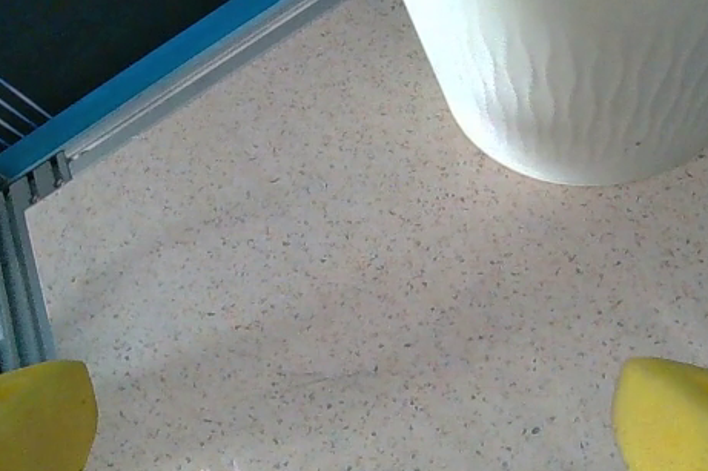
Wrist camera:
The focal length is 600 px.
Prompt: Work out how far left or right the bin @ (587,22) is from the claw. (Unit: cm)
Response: 10.2 cm right

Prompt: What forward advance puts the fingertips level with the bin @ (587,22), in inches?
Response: 7.4 in

